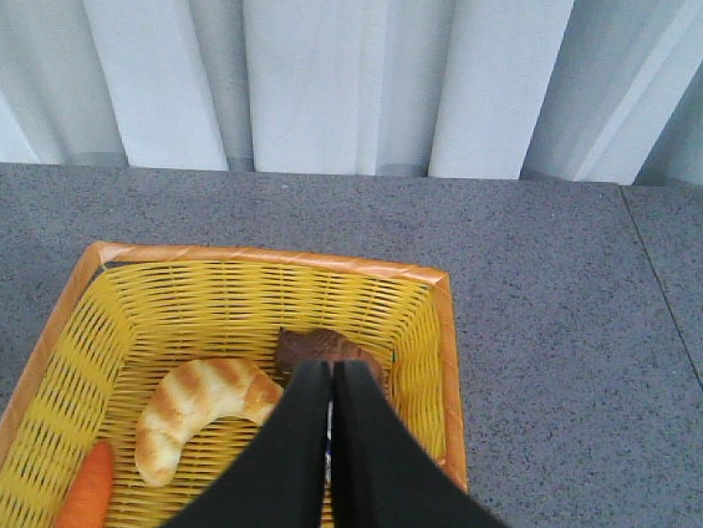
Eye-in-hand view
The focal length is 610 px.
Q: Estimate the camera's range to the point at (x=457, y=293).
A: About 55.4 cm.
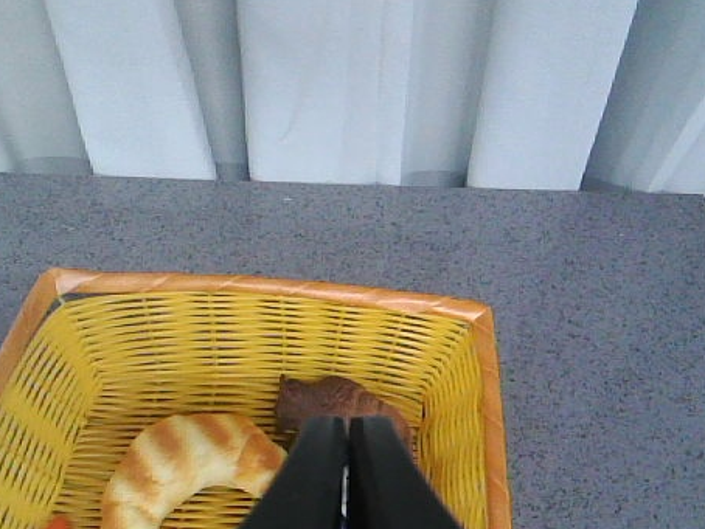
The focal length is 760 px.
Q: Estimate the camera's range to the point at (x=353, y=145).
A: About 61.4 cm.
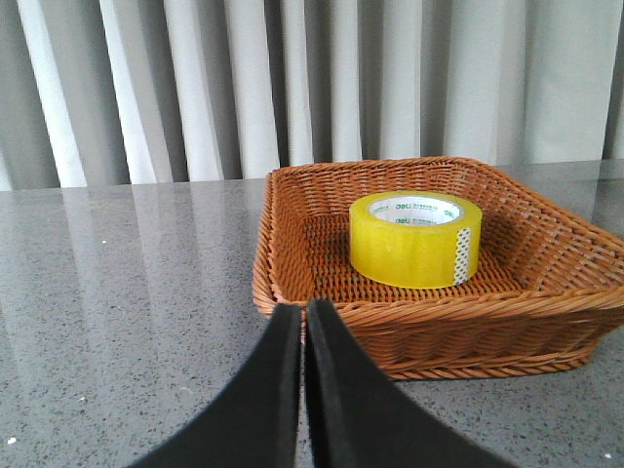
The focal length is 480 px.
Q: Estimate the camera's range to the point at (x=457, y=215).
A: About 40.5 cm.
